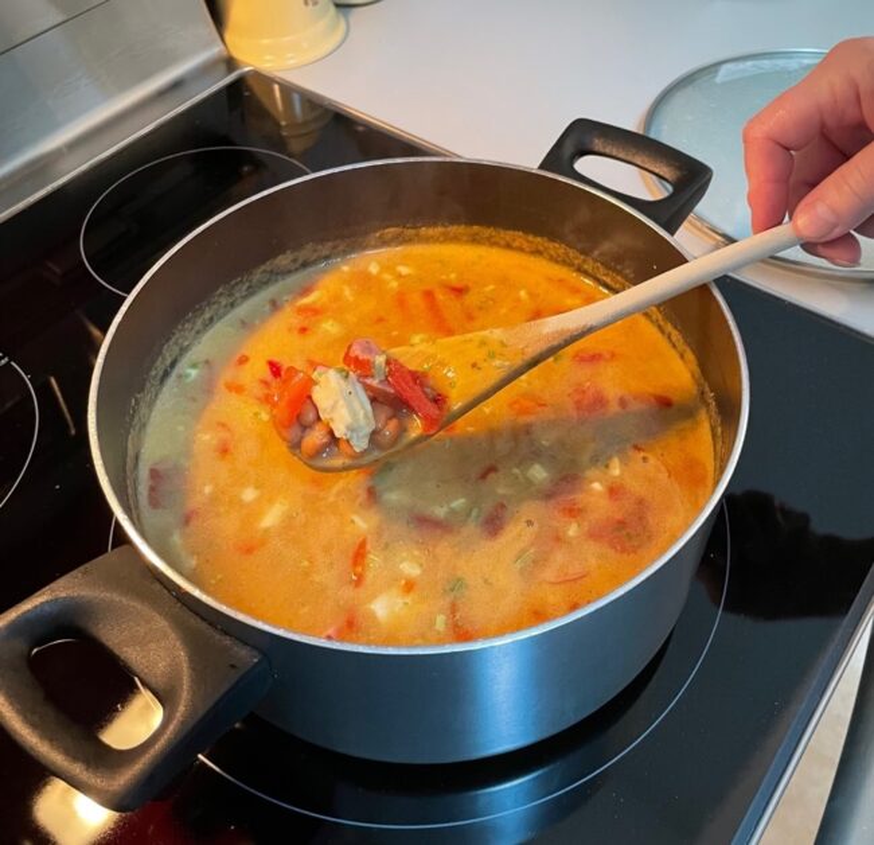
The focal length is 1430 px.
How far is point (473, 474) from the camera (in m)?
0.709
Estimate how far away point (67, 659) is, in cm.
64.2
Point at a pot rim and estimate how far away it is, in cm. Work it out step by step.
Position in the image: (362, 646)
Edge pixels: (93, 458), (744, 425)
Span in pixels = sqrt((744 - 93)^2 + (458 - 425)^2) = 652 px
Real span ≈ 25.0 cm
Depth = focal length * real span / span in pixels = 1430 * 25.0 / 652 = 54.8 cm
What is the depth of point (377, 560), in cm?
67.5
